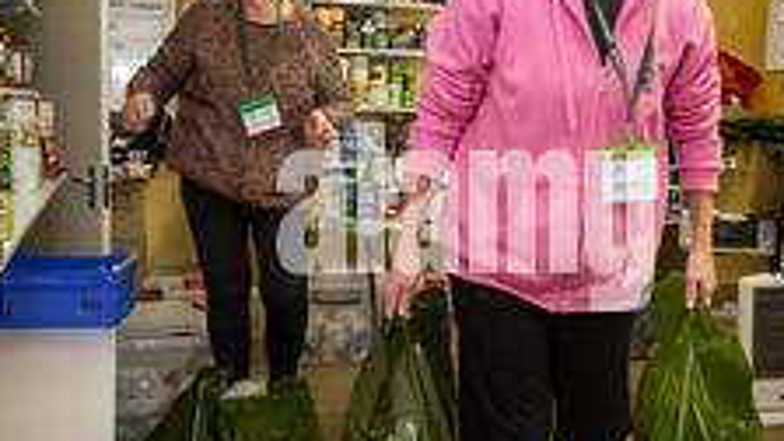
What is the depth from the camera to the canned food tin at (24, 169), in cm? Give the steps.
Edges: (25, 145), (27, 193)
Physical size across the line of sight ~ 12.7 cm
Size in pixels = sqrt((27 - 25)**2 + (193 - 145)**2) = 48 px
Focal length ~ 1000 px
Distance from the camera = focal length * physical size / size in pixels = 1000 * 12.7 / 48 = 264.6 cm
